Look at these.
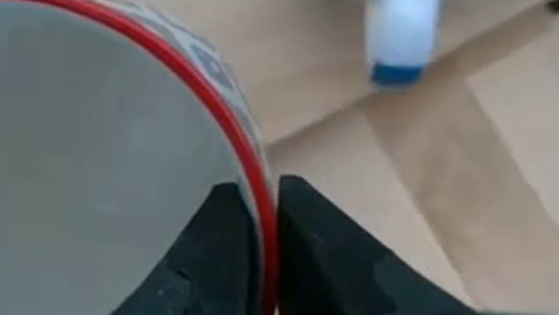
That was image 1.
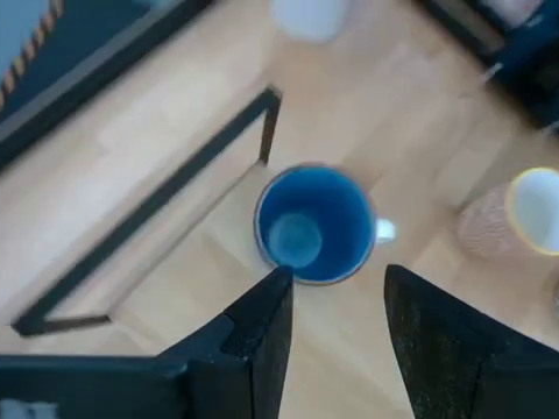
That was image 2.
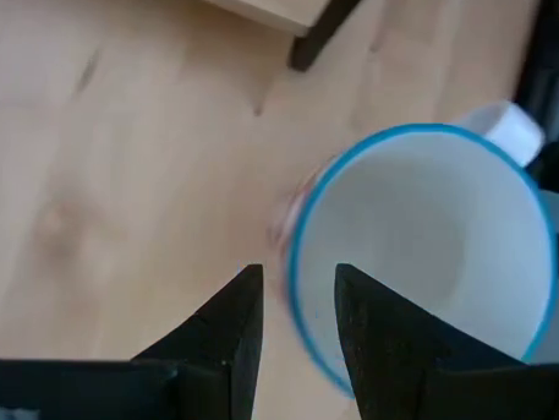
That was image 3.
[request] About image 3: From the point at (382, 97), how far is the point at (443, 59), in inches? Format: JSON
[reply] {"answer_in": 1.8}
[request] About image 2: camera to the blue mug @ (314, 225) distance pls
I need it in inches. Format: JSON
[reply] {"answer_in": 13.4}
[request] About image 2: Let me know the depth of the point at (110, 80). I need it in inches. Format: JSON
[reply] {"answer_in": 16.7}
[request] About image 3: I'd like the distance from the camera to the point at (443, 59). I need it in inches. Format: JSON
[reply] {"answer_in": 9.3}
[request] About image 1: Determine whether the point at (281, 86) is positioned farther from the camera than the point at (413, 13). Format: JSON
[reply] {"answer": true}
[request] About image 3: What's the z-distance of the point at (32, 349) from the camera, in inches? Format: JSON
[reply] {"answer_in": 7.5}
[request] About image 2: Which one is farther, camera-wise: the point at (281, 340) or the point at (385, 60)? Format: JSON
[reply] {"answer": "point at (385, 60)"}
